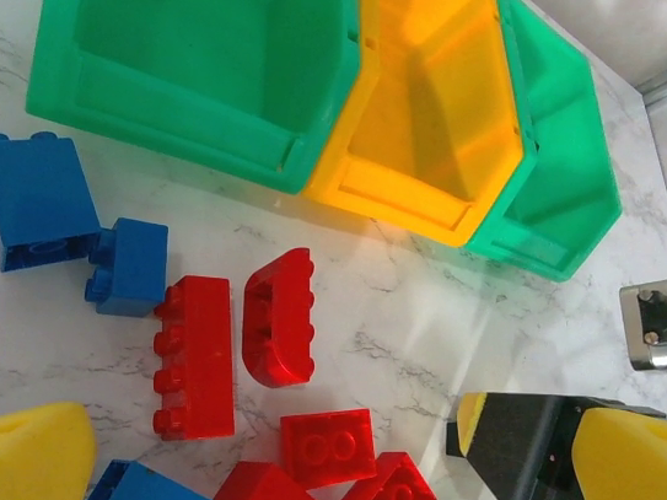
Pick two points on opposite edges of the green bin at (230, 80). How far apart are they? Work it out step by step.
Actual size: about 12.8 cm
Edges: (28, 90), (349, 90)
Size in the image = 349 - 28 = 321 px
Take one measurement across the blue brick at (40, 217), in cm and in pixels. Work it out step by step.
Actual size: about 4.6 cm
Edges: (17, 140), (54, 261)
Size in the image = sqrt((54 - 17)^2 + (261 - 140)^2) = 127 px
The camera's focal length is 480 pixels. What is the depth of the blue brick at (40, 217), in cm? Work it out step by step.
Distance from the camera = focal length * actual size / size in the image = 480 * 4.6 / 127 = 17.4 cm
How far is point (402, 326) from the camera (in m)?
0.298
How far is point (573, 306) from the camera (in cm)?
42.6
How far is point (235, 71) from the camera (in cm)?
27.3
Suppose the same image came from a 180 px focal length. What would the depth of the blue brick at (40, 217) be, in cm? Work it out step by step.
Distance from the camera = focal length * actual size / size in the image = 180 * 4.6 / 127 = 6.5 cm
